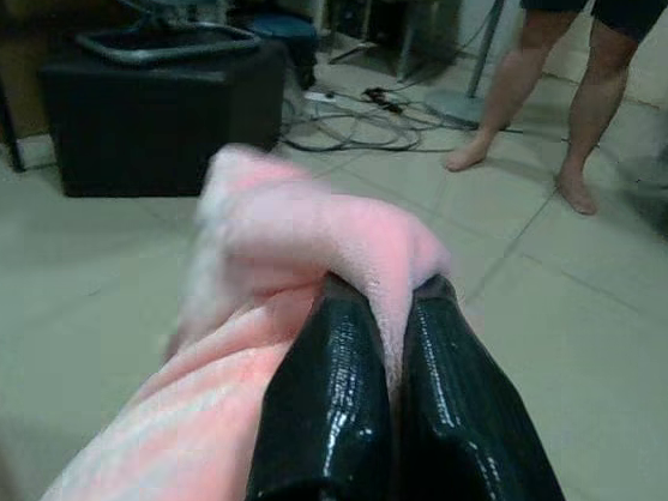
Depth estimate for point (547, 211), please.
[A] 62 cm [B] 281 cm [C] 132 cm
C
which of point (59, 205) and point (253, 393) does the camera see from farther away
[A] point (59, 205) [B] point (253, 393)
A
Which is at less depth: point (118, 76) or point (521, 58)?
[A] point (118, 76) [B] point (521, 58)
A
Find the depth of point (236, 249).
[A] 19 cm [B] 12 cm
B
What's the camera's distance to point (318, 266)?
[A] 4 cm [B] 20 cm [C] 9 cm
C
